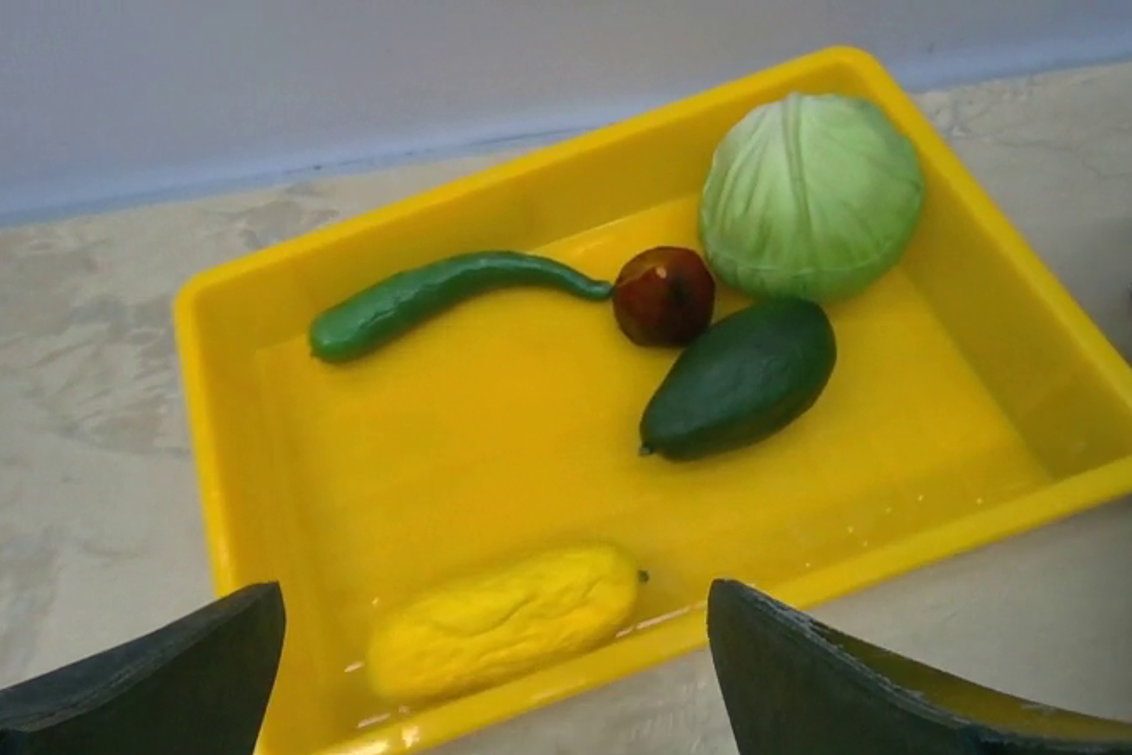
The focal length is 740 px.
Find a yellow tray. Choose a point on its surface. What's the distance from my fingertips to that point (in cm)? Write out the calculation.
Where the fingertips would meet: at (488, 598), depth ≈ 14.6 cm
Yellow tray: at (218, 441), depth ≈ 33.4 cm
Forward = object depth - fingertip depth = 33.4 - 14.6 = 18.8 cm
Right of the fingertips ≈ -12.6 cm
Down from the fingertips ≈ -2.4 cm
Total distance = √(forward² + right² + down²) = √(18.8² + (-12.6)² + (-2.4)²) = 22.8 cm
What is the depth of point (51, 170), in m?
0.486
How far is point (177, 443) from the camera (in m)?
0.405
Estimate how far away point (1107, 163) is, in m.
0.393
